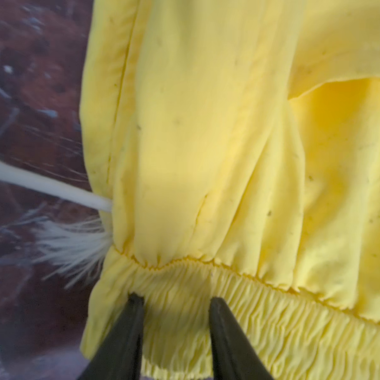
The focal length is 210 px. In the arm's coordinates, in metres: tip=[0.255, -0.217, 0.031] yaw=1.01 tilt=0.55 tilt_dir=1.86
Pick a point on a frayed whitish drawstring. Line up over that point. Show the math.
Frayed whitish drawstring: at (56, 192)
Going straight down, the gripper lands at: (174, 309)
Gap right in the image: about -0.047 m
Gap up in the image: about 0.048 m
Image right, in the arm's axes = (cos(yaw), sin(yaw)) = (cos(1.01), sin(1.01)) = (0.532, 0.847)
Image up, in the arm's axes = (-sin(yaw), cos(yaw)) = (-0.847, 0.532)
Move = gap right * image right + gap up * image up = -0.047 * (0.532, 0.847) + 0.048 * (-0.847, 0.532) = (-0.066, -0.014) m
Goal = tip + move = (0.255, -0.217) + (-0.066, -0.014) = (0.189, -0.231) m
Length of the move = sqrt((-0.066)^2 + (-0.014)^2) = 0.067 m
Lined up to begin with (within 0.02 m)? 0.067 >= 0.02, so no
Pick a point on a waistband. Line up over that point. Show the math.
Waistband: at (284, 306)
Going straight down, the gripper lands at: (174, 309)
Gap right in the image: about 0.053 m
Gap up in the image: about -0.004 m
Image right, in the arm's axes = (cos(yaw), sin(yaw)) = (cos(1.01), sin(1.01)) = (0.532, 0.847)
Image up, in the arm's axes = (-sin(yaw), cos(yaw)) = (-0.847, 0.532)
Move = gap right * image right + gap up * image up = 0.053 * (0.532, 0.847) + (-0.004) * (-0.847, 0.532) = (0.032, 0.043) m
Goal = tip + move = (0.255, -0.217) + (0.032, 0.043) = (0.287, -0.174) m
Length of the move = sqrt(0.032^2 + 0.043^2) = 0.054 m
Lined up to begin with (within 0.02 m)? 0.054 >= 0.02, so no
